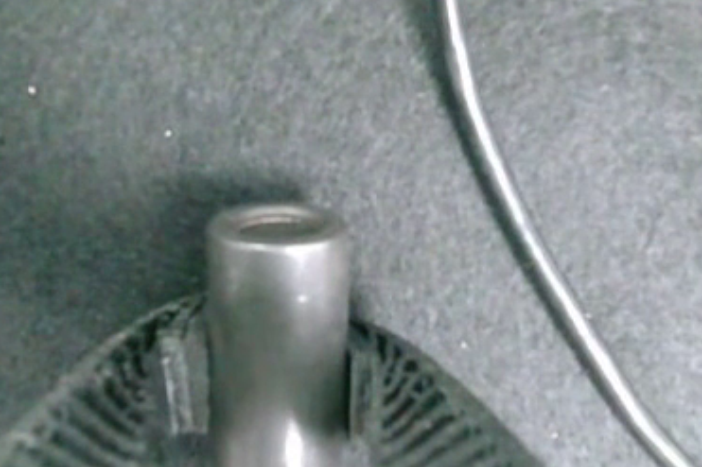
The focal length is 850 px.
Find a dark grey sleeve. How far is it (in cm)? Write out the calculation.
Pixel: (277, 314)
Endpoints: (211, 348), (347, 354)
Size in the image = √((347 − 211)² + (354 − 348)²) = 136 px
Real size ≈ 1.8 cm
Depth = focal length × real size ÷ size in the image = 850 × 1.8 ÷ 136 = 11.2 cm
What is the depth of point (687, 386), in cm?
12.7
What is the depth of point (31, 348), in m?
0.13
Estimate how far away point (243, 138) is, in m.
0.12
